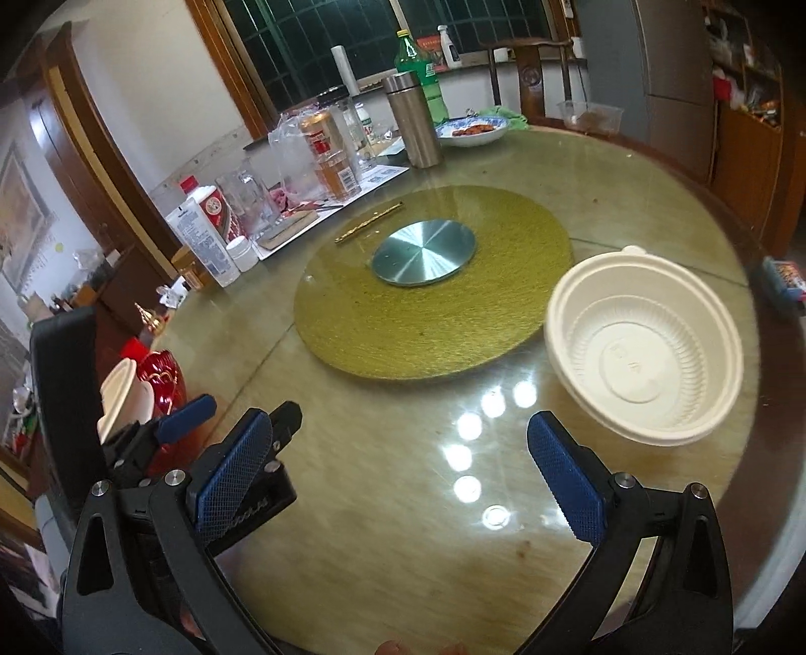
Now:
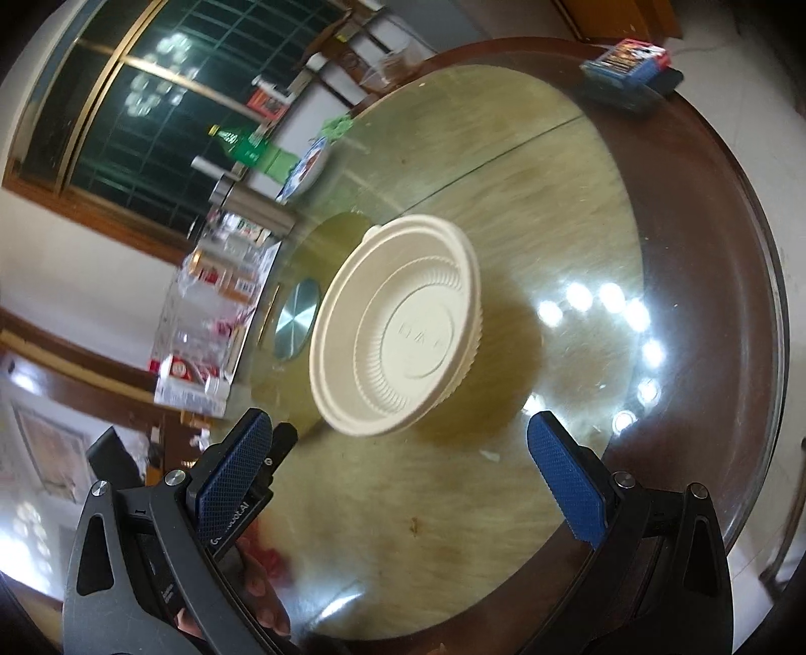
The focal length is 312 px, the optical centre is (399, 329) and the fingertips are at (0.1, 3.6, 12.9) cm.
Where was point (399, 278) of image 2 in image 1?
[630, 303]
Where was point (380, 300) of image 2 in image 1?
[606, 305]
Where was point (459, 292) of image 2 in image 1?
[678, 359]
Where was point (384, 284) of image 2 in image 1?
[618, 297]
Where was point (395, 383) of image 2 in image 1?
[593, 385]
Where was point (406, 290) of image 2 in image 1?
[629, 317]
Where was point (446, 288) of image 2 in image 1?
[668, 347]
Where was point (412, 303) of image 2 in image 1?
[634, 332]
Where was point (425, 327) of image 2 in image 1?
[642, 362]
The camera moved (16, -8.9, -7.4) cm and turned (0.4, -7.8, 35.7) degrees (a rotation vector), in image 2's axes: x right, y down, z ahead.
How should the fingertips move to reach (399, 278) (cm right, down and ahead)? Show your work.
In image 1: (630, 303)
Lens distortion: too large to triangulate
Estimated depth ≈ 24.9 cm
Right of the camera = (x - centre x) · depth / focal length = (399 - 399) · 24.9 / 312 = 0.0 cm
Down from the camera = (y - centre y) · depth / focal length = (278 - 329) · 24.9 / 312 = -4.1 cm
Offset = (right, down, depth) - fingertips = (0.0, -4.1, 24.9) - (0.1, 3.6, 12.9) = (-0.1, -7.7, 12.0) cm
Between the fingers? no
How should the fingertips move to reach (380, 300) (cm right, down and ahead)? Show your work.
In image 1: (606, 305)
Lens distortion: too large to triangulate
Estimated depth ≈ 25.9 cm
Right of the camera = (x - centre x) · depth / focal length = (380 - 399) · 25.9 / 312 = -1.6 cm
Down from the camera = (y - centre y) · depth / focal length = (300 - 329) · 25.9 / 312 = -2.4 cm
Offset = (right, down, depth) - fingertips = (-1.6, -2.4, 25.9) - (0.1, 3.6, 12.9) = (-1.7, -6.0, 13.0) cm
Between the fingers? no
